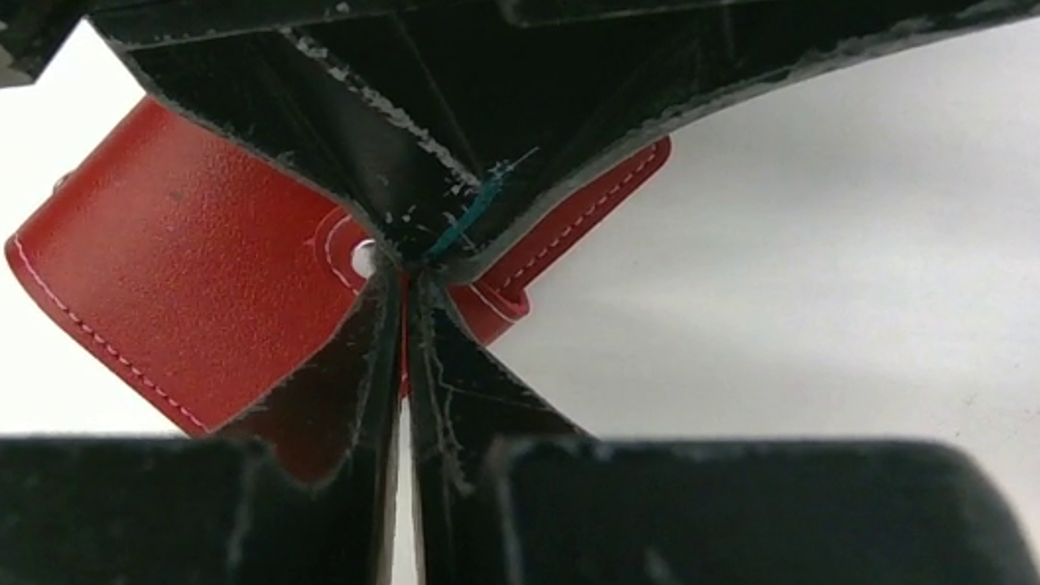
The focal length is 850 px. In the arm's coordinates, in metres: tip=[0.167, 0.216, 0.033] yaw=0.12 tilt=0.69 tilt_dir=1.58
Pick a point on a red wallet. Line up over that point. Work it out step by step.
Red wallet: at (186, 257)
Spot straight below the gripper: (391, 244)
Offset right in the picture ≈ -0.039 m
Offset up in the picture ≈ 0.002 m
Picture right, in the arm's axes = (cos(yaw), sin(yaw)) = (cos(0.12), sin(0.12)) = (0.993, 0.120)
Picture up, in the arm's axes = (-sin(yaw), cos(yaw)) = (-0.120, 0.993)
Move = offset right × picture right + offset up × picture up = -0.039 × (0.993, 0.120) + 0.002 × (-0.120, 0.993) = (-0.039, -0.003) m
New position = tip + move = (0.167, 0.216) + (-0.039, -0.003) = (0.128, 0.213) m
Length of the move = √((-0.039)² + (-0.003)²) = 0.039 m
Lined up to begin with (within 0.02 m)? 0.039 ≥ 0.02, so no
